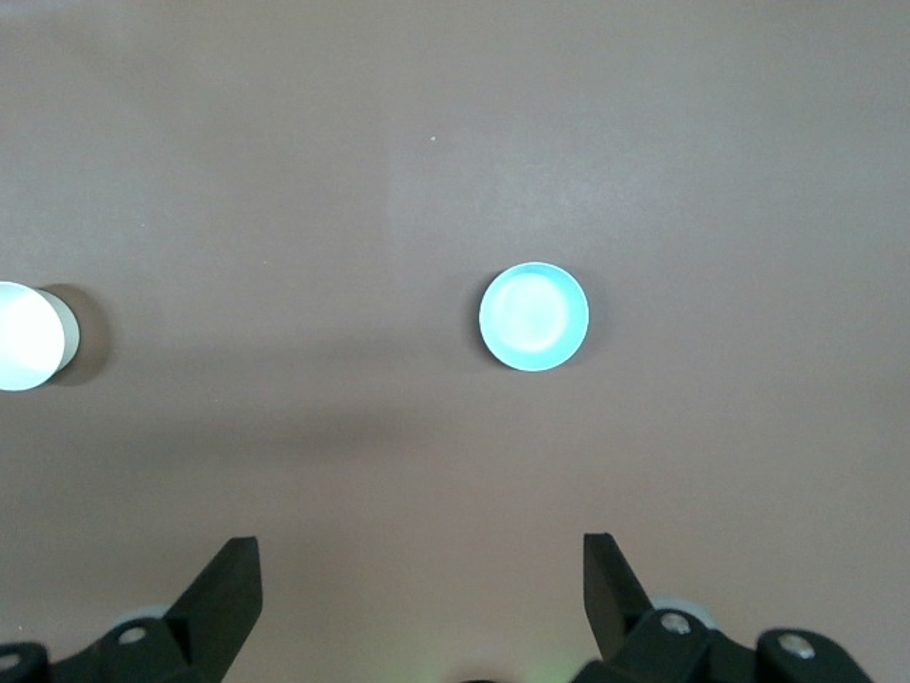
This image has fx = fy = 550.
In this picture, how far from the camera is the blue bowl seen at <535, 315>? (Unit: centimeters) 62.8 cm
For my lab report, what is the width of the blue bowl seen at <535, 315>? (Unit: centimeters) 12.3 cm
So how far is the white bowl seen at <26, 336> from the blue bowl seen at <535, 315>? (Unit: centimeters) 57.7 cm
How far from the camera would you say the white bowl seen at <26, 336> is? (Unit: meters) 0.616 m
